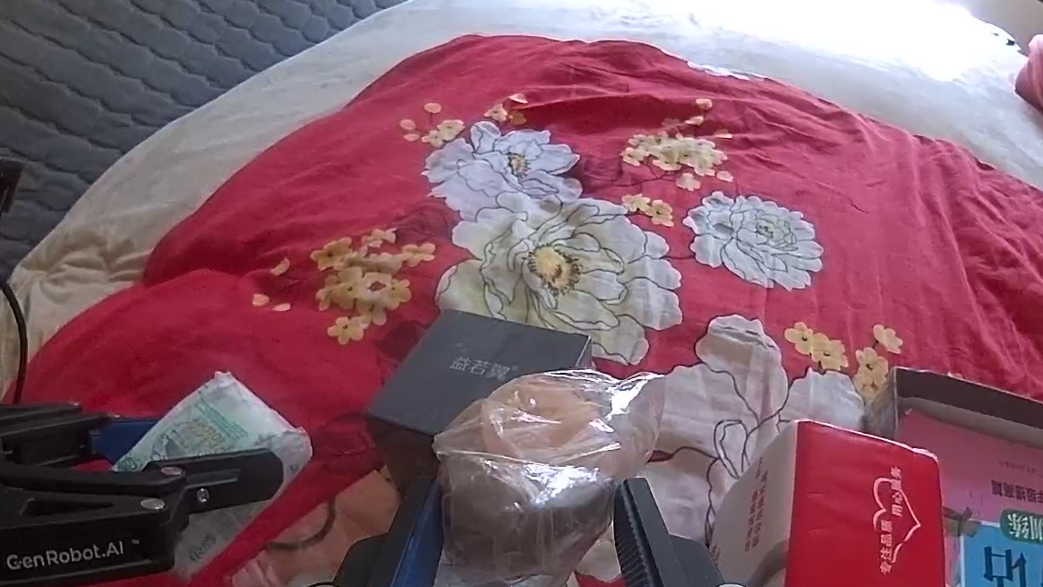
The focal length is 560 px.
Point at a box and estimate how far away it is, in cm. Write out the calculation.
Pixel: (462, 356)
Edges: (374, 439), (533, 327)
Span in pixels = √((533 - 374)² + (439 - 327)²) = 194 px
Physical span ≈ 8.4 cm
Distance = focal length · physical span / span in pixels = 560 · 8.4 / 194 = 24.2 cm
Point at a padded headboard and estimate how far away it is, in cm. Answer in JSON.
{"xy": [119, 29], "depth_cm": 44.9}
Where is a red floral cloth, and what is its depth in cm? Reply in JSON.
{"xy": [750, 238], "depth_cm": 37.2}
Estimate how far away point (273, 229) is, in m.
0.39
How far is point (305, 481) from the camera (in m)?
0.26
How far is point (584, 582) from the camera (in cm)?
22.3
